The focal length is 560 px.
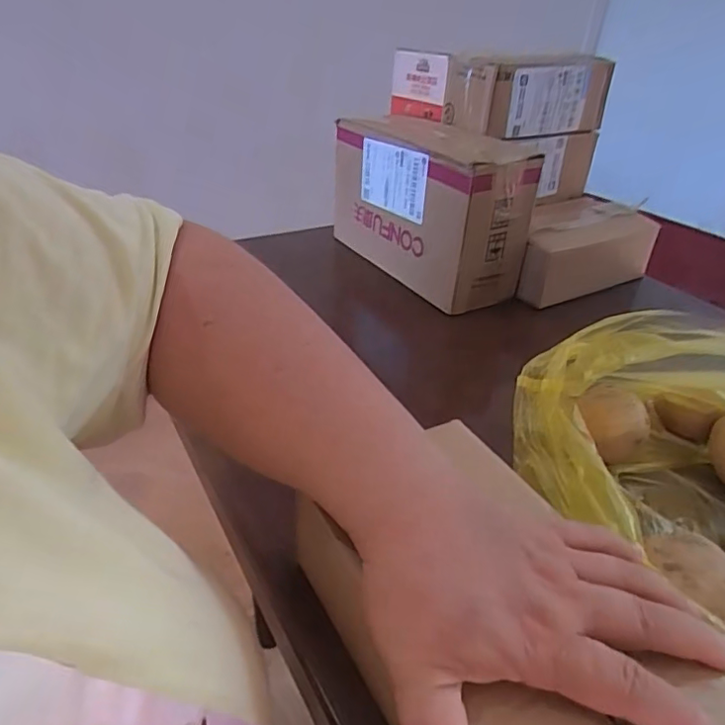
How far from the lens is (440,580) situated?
8.45 inches

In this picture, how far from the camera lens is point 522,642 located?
21.1 centimetres

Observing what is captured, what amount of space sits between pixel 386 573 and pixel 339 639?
11.1cm

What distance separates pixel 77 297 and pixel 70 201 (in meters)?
0.05

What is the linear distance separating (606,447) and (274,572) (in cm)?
25.6

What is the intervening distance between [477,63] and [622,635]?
0.64 m

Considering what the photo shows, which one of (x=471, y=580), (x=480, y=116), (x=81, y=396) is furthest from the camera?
(x=480, y=116)

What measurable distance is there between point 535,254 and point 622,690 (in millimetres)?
513

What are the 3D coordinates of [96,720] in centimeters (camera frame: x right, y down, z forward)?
(-7.5, 10.1, 15.7)

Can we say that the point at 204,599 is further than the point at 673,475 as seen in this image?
No

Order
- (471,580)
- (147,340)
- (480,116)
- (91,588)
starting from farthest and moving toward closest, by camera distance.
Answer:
1. (480,116)
2. (147,340)
3. (471,580)
4. (91,588)

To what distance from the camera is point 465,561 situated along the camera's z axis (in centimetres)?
21.9

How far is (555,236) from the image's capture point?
2.192ft

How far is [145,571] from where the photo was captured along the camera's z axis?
0.672 feet

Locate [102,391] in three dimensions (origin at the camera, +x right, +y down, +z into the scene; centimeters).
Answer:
(-11.6, 1.3, 25.1)

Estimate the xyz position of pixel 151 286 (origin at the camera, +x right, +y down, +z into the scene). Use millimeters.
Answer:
(-102, -37, 272)

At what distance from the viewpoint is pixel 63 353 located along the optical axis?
22.9 cm

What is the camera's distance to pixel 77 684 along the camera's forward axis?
0.514ft

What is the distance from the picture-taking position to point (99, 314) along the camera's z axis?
0.25m

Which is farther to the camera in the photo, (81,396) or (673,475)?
(673,475)

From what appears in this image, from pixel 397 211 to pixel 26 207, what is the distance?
0.51 m

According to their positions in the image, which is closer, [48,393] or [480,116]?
[48,393]

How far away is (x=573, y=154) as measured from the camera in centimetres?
77.9
